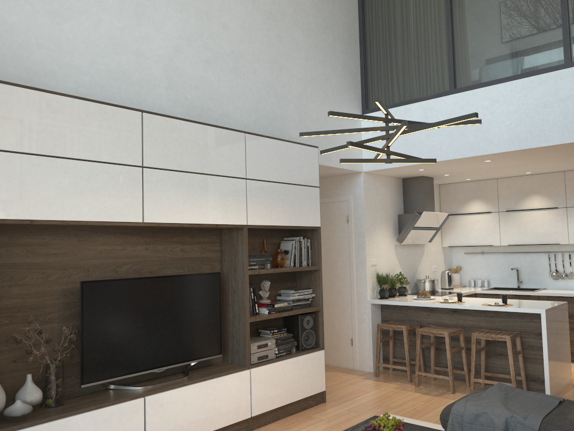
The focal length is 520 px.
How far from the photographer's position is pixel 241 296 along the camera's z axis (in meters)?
4.33

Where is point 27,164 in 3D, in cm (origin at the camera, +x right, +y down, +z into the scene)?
(-152, -30, 304)

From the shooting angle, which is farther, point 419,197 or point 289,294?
point 419,197

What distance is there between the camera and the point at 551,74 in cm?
495

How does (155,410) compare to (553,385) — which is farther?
(553,385)

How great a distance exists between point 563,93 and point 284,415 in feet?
12.9

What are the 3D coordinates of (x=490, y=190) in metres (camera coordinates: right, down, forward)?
(2.88, -0.36, 7.38)

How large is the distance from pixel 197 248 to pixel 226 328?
2.41ft

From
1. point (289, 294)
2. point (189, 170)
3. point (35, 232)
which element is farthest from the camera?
point (289, 294)

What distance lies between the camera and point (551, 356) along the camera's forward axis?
498 centimetres

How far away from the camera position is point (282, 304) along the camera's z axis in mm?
4698

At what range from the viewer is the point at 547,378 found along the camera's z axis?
4.90m

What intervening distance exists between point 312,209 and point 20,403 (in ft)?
9.58

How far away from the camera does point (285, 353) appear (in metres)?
4.69

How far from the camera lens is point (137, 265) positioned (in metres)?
3.91

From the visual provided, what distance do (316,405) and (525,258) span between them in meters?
4.11

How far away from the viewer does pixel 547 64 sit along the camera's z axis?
5024 millimetres

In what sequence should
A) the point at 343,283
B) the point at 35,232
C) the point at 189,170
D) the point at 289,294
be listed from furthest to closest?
the point at 343,283 > the point at 289,294 > the point at 189,170 > the point at 35,232

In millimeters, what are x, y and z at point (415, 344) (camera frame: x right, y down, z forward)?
(1492, 1503, 6050)

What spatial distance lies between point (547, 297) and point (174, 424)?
16.6 ft

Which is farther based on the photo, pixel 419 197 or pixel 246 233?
pixel 419 197

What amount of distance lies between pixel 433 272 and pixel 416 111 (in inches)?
106

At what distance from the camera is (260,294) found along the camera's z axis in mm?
4767
